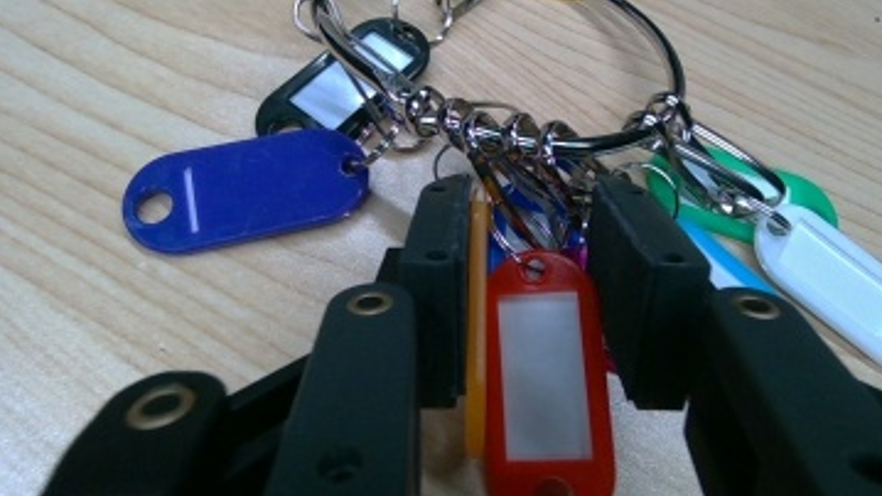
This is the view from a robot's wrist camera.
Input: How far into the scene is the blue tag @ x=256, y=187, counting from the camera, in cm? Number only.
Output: 10.9
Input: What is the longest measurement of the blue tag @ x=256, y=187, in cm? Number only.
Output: 4.6
